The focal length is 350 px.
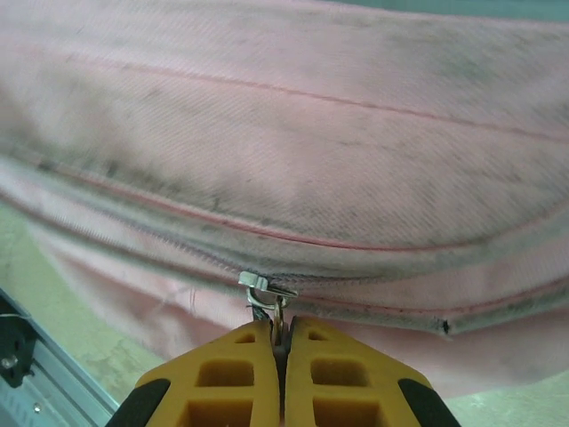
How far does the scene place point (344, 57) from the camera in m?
0.15

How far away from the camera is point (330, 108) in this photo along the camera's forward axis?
151 millimetres

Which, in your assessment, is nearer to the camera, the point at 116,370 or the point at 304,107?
the point at 304,107

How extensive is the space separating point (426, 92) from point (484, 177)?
39 millimetres

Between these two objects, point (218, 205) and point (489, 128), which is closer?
point (489, 128)

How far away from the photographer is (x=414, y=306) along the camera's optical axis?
14.5 centimetres

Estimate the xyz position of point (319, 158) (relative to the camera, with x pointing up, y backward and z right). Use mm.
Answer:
(23, -153, 16)

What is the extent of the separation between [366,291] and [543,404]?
85 mm

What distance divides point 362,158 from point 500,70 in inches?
2.30

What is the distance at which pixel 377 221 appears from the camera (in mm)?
144

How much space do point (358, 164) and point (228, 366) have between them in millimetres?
101

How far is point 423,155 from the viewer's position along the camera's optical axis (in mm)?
138

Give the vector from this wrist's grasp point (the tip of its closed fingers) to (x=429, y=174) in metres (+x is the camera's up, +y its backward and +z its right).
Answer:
(0.048, -0.043, 0.057)

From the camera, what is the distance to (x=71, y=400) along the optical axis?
1.007ft

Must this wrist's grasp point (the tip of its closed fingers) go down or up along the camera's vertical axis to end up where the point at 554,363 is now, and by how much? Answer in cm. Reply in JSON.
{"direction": "down", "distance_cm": 2.7}

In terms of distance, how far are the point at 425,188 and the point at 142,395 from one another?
11.9 centimetres

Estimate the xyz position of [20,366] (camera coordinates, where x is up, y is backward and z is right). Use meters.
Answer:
(-0.145, -0.324, -0.244)

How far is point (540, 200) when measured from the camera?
0.13 meters

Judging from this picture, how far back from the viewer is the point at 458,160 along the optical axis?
0.13 m

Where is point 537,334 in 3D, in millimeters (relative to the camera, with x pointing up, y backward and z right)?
(-48, -136, 100)

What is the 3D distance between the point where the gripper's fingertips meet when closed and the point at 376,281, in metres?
0.07

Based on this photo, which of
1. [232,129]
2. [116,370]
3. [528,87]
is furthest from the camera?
[116,370]

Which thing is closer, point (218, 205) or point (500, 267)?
point (500, 267)

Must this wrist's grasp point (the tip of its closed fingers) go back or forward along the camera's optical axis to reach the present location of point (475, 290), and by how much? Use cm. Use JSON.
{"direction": "forward", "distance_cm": 4.3}

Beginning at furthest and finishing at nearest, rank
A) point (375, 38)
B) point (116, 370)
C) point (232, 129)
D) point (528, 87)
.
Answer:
1. point (116, 370)
2. point (232, 129)
3. point (375, 38)
4. point (528, 87)

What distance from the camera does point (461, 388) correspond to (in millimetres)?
152

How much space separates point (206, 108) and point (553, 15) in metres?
0.14
